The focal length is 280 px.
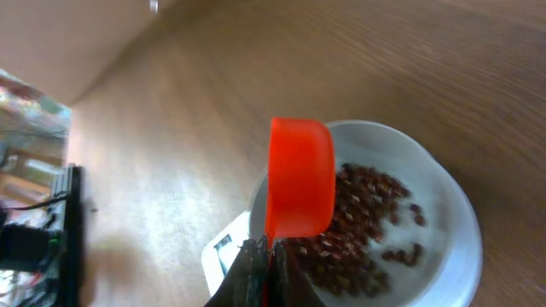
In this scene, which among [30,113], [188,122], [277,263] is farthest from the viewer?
[30,113]

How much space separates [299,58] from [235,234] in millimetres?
247

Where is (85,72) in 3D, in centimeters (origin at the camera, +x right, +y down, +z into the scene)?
(-54.3, -23.8, 80.5)

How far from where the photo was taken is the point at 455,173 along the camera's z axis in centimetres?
21.6

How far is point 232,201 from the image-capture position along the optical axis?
32.0cm

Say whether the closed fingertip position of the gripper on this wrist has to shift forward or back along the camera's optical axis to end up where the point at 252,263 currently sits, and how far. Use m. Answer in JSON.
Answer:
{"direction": "back", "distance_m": 0.018}

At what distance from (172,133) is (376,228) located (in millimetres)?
367

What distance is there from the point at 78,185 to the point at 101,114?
0.204m

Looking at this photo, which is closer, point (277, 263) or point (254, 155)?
point (277, 263)

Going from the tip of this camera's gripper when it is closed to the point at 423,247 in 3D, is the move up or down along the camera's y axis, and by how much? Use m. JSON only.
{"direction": "down", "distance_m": 0.023}

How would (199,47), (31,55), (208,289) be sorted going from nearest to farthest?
(208,289), (199,47), (31,55)

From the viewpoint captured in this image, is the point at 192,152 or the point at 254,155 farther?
the point at 192,152

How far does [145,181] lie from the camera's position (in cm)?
43.2

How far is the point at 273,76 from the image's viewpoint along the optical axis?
1.280 feet

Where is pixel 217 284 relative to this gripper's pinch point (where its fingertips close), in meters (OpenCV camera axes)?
(-0.049, 0.089, 0.165)

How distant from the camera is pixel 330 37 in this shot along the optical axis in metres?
0.367

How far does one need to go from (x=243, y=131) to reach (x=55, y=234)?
0.348 metres

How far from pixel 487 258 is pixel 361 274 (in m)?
0.088

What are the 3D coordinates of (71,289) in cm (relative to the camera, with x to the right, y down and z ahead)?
(-28.2, 19.3, 38.7)

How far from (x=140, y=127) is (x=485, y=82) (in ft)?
1.706

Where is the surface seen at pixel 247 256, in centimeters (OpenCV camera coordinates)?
(-0.7, 3.0, 7.9)

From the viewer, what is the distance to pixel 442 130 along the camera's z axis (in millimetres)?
236

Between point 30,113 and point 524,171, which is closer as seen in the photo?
point 524,171

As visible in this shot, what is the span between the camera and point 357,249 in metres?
0.180

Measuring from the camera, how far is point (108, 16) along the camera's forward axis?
745 mm

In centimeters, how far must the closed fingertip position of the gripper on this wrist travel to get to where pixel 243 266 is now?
2.3

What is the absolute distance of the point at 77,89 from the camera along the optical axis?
0.825m
